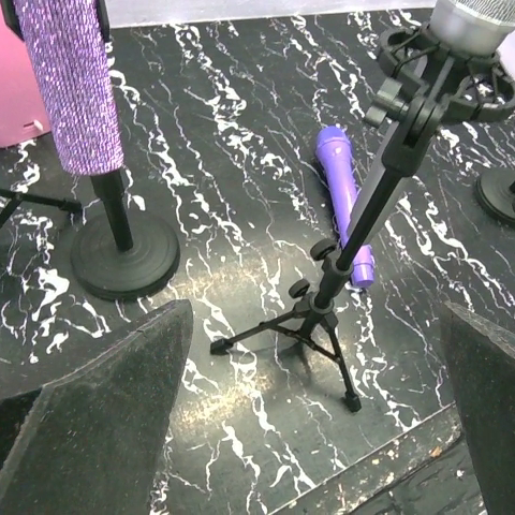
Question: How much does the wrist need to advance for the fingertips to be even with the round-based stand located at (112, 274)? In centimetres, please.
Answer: approx. 18.3 centimetres

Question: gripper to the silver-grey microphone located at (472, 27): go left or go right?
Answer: right

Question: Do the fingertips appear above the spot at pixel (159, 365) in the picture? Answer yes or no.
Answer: yes

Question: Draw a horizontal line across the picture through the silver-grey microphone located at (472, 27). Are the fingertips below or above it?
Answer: below

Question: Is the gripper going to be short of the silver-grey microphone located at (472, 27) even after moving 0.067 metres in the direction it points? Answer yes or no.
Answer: yes

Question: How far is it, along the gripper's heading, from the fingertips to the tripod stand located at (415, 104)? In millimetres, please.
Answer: approx. 103 millimetres

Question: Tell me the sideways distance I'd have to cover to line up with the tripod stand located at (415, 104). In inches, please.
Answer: right by 1.8 inches

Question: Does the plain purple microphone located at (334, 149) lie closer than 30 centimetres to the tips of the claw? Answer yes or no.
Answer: no

